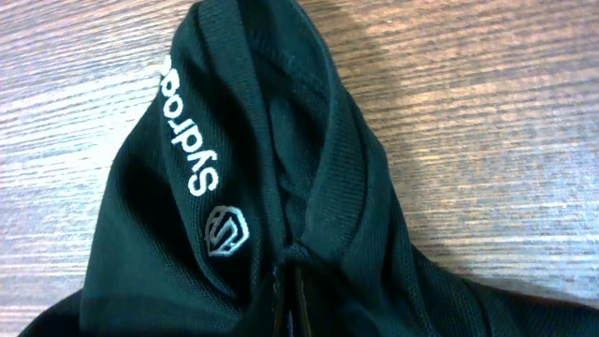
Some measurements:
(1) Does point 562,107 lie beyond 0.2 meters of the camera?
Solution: No
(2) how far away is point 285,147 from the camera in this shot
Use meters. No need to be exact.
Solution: Approximately 0.09 meters
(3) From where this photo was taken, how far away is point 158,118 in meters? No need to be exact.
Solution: Approximately 0.10 meters
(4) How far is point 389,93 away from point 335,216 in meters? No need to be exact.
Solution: Approximately 0.04 meters
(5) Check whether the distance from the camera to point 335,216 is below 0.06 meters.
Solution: No
